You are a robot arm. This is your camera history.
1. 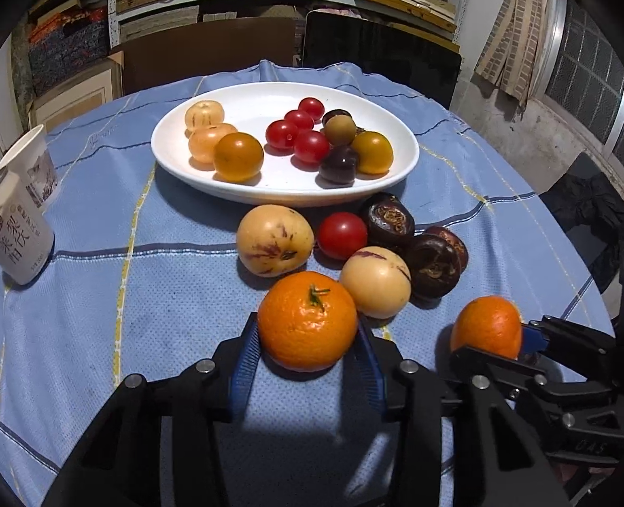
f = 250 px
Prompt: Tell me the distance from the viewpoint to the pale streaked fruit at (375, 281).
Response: The depth at the pale streaked fruit at (375, 281) is 0.116 metres.

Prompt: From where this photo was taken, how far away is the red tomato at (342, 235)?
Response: The red tomato at (342, 235) lies at roughly 0.142 metres from the camera.

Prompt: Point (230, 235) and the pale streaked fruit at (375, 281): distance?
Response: The pale streaked fruit at (375, 281) lies at a distance from point (230, 235) of about 0.098 metres.

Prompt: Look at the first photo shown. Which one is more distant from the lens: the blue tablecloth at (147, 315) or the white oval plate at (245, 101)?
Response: Between the blue tablecloth at (147, 315) and the white oval plate at (245, 101), the object deeper in the scene is the white oval plate.

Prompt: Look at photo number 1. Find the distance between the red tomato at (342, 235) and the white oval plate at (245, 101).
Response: Between the red tomato at (342, 235) and the white oval plate at (245, 101), the distance is 0.246 metres.

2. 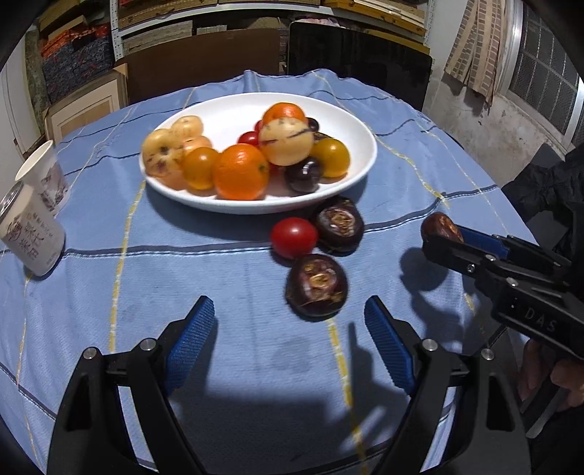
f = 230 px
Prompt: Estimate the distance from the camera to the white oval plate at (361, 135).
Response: Along the camera's viewing axis, the white oval plate at (361, 135) is 0.233 metres out.

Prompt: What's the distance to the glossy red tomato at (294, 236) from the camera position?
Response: In this image, the depth of the glossy red tomato at (294, 236) is roughly 0.146 metres.

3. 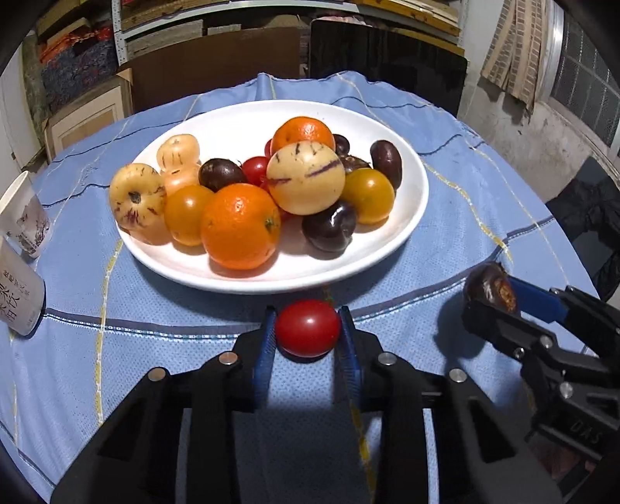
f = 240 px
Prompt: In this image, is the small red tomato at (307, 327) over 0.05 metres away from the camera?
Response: yes

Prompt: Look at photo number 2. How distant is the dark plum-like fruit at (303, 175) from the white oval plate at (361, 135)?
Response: A string stretched from the white oval plate at (361, 135) to the dark plum-like fruit at (303, 175) would measure 0.119 metres.

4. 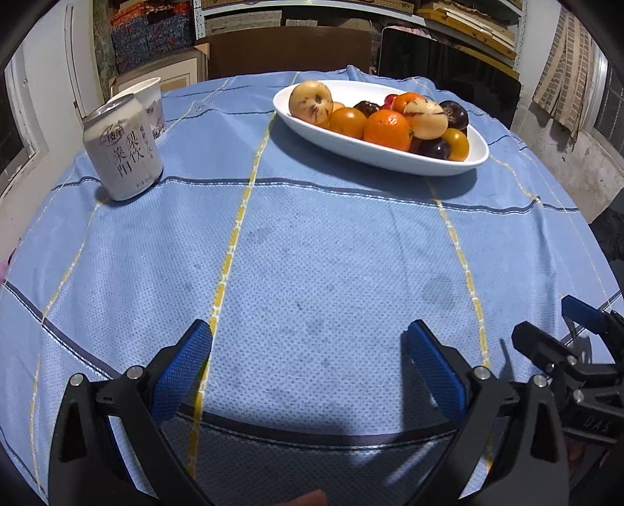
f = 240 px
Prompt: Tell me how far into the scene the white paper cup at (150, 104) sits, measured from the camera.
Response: The white paper cup at (150, 104) appears at a camera distance of 0.188 metres.

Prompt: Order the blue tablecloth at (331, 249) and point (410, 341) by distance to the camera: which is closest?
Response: Between point (410, 341) and the blue tablecloth at (331, 249), the nearer to the camera turns out to be point (410, 341).

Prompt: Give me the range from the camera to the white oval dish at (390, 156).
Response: Along the camera's viewing axis, the white oval dish at (390, 156) is 0.158 metres out.

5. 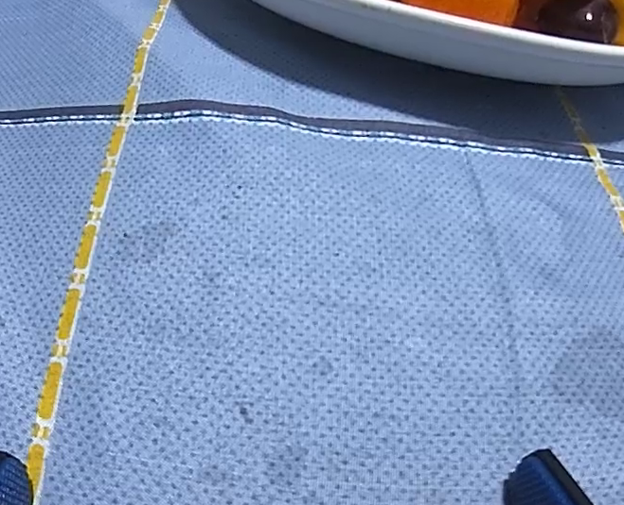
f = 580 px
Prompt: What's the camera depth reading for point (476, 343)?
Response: From the lens, point (476, 343) is about 0.133 metres away.

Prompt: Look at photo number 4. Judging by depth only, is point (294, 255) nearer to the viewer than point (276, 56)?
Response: yes

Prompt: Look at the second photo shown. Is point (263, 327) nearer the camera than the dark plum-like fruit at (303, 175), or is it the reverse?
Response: Of point (263, 327) and the dark plum-like fruit at (303, 175), the shallower in depth is point (263, 327).

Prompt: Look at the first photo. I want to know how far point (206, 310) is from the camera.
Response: The z-distance from the camera to point (206, 310) is 0.127 metres.

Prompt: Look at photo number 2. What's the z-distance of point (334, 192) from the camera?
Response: Point (334, 192) is at a depth of 0.156 metres.

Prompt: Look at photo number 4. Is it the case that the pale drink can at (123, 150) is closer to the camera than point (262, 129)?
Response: yes

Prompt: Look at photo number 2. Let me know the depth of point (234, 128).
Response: Looking through the camera, point (234, 128) is about 0.270 metres away.

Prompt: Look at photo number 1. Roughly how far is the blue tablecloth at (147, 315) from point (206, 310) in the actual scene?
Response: Straight-line distance, the blue tablecloth at (147, 315) to point (206, 310): 0.037 metres.

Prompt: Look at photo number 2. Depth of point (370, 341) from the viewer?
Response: The camera's distance to point (370, 341) comes out to 0.131 metres.

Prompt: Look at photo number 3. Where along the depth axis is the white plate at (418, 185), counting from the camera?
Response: The range from the camera to the white plate at (418, 185) is 0.158 metres.

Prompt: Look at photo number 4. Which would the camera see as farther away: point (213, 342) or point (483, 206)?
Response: When point (213, 342) and point (483, 206) are compared by camera distance, the farther is point (483, 206).

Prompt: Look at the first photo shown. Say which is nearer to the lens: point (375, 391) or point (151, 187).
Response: When point (375, 391) and point (151, 187) are compared by distance to the camera, the closer is point (375, 391).

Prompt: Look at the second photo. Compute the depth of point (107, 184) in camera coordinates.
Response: The camera's distance to point (107, 184) comes out to 0.204 metres.

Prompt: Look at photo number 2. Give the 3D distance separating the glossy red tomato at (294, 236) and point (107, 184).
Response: The actual distance between the glossy red tomato at (294, 236) and point (107, 184) is close to 0.243 metres.

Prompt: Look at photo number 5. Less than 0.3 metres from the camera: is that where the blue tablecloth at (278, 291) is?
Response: yes

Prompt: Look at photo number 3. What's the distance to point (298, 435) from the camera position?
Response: The z-distance from the camera to point (298, 435) is 0.093 metres.

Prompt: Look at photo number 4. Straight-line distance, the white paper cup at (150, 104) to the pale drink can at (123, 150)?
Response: The direct distance between the white paper cup at (150, 104) and the pale drink can at (123, 150) works out to 0.107 metres.

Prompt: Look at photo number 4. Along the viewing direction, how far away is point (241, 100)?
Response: Measured from the camera, point (241, 100) is 0.321 metres away.

